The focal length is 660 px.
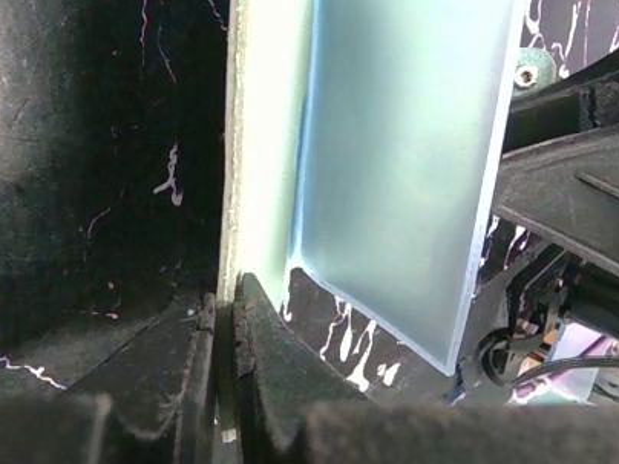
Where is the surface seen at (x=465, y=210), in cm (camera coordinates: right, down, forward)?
(3.1, -0.5, 14.1)

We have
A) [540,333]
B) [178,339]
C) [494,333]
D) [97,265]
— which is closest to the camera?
[178,339]

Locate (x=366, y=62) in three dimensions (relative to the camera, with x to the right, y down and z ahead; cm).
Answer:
(1.1, -3.5, 13.5)

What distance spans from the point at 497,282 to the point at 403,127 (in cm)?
26.9

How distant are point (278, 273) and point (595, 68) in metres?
0.173

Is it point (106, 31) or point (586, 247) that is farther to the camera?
point (586, 247)

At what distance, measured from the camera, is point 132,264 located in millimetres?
156

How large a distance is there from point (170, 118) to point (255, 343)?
0.072 metres

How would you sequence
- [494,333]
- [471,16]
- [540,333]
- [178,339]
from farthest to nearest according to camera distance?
[540,333]
[494,333]
[471,16]
[178,339]

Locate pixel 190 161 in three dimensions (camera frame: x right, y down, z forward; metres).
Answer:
(-0.029, -0.017, 0.160)

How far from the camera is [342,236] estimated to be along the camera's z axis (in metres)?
0.157

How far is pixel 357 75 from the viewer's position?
137mm

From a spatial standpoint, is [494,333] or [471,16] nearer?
[471,16]

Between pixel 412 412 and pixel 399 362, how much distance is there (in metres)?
0.283

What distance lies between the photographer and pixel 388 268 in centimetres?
15.4

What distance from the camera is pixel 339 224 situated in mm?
156

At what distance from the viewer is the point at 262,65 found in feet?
0.388

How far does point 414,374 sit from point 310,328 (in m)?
0.113

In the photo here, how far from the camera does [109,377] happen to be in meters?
0.083

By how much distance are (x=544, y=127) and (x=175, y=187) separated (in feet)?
0.516

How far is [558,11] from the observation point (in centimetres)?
31.6

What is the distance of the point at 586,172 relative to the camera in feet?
0.743

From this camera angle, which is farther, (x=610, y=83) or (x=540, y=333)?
(x=540, y=333)
